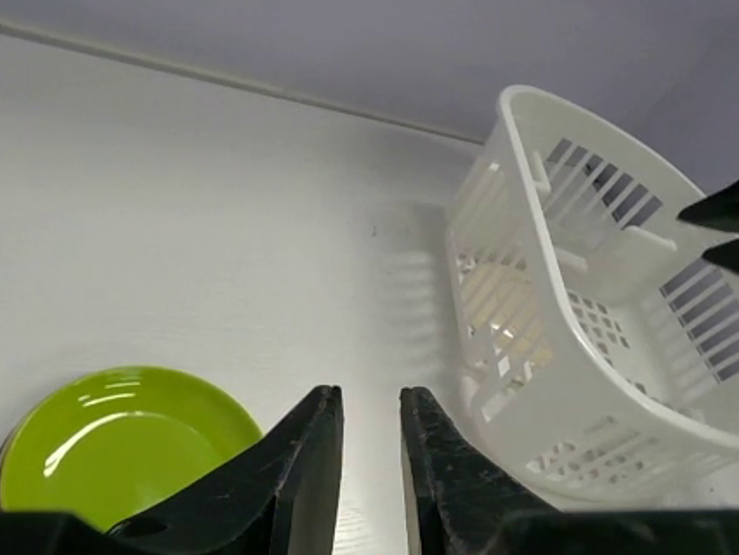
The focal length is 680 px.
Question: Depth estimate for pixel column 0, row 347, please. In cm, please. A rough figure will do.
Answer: Pixel column 0, row 347 is at a depth of 43 centimeters.

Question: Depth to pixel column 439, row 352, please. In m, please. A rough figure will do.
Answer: The estimated depth of pixel column 439, row 352 from the camera is 0.62 meters.

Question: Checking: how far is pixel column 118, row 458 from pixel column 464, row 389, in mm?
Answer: A string stretched from pixel column 118, row 458 to pixel column 464, row 389 would measure 306 millimeters.

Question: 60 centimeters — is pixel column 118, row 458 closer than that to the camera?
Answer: Yes.

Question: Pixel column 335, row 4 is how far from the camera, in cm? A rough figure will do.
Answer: The distance from the camera to pixel column 335, row 4 is 75 centimeters.

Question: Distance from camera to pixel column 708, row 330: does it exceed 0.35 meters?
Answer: Yes.

